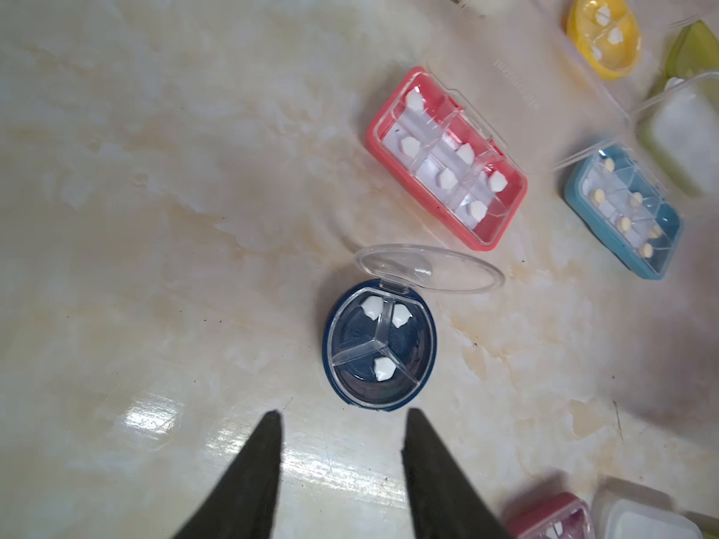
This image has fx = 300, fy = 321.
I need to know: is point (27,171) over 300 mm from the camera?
No

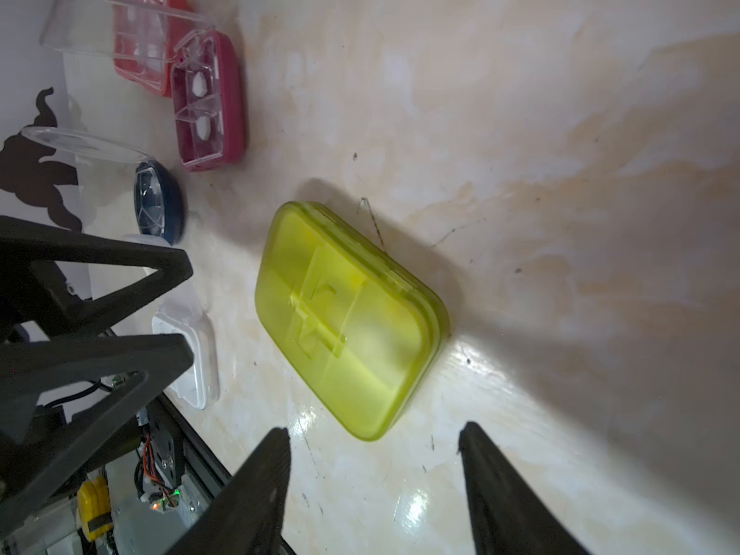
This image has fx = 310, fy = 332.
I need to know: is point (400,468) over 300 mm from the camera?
No

